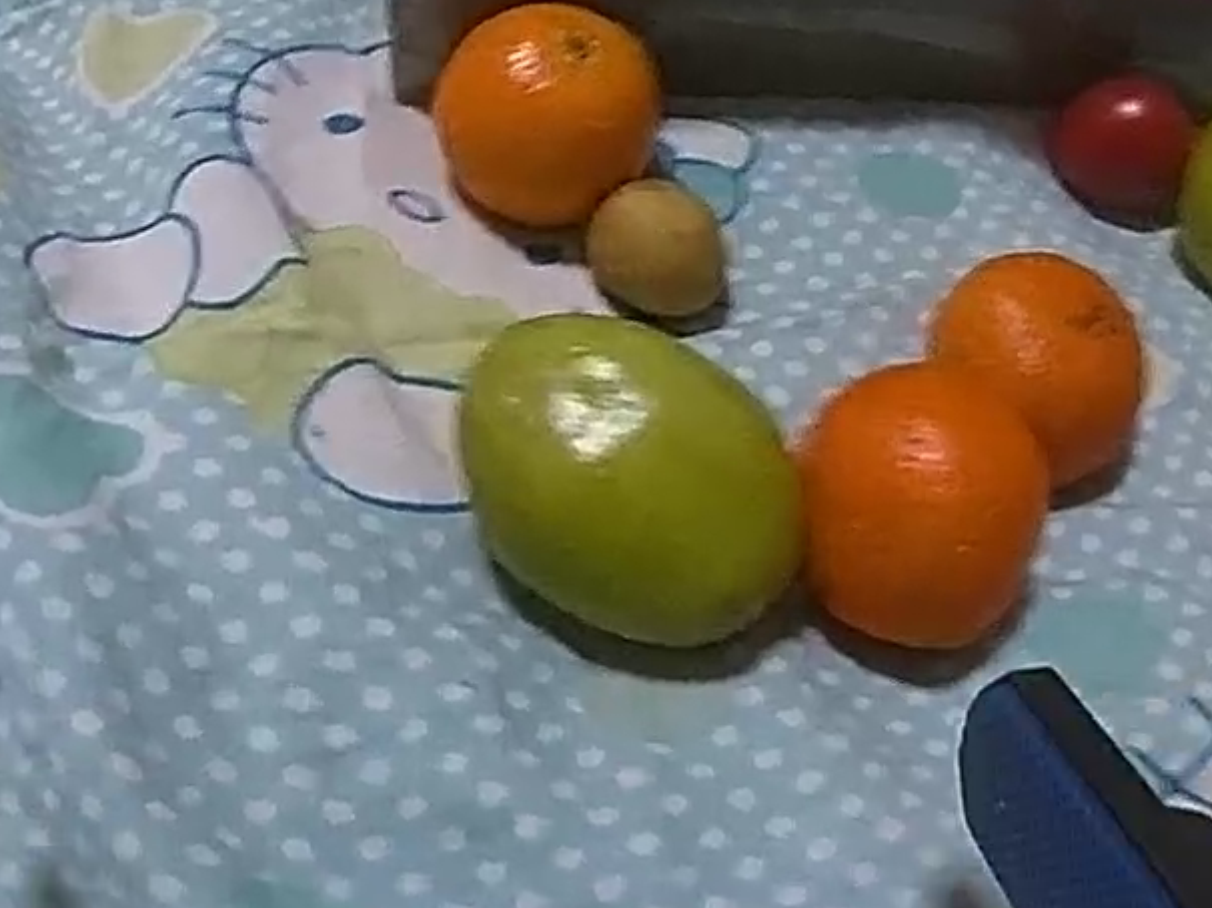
Q: If I nudge the red tomato near <1124, 139> away from the green fruit near <634, 482>, which way does it travel in the photo, right or left?
A: Right
Q: If this photo were converted to a disparity image with closer points shown lighter, which would be lighter, the green fruit near <634, 482> or the red tomato near <1124, 139>?
A: The green fruit
Q: Does the red tomato near <1124, 139> fall inside the right half of the frame?
A: Yes
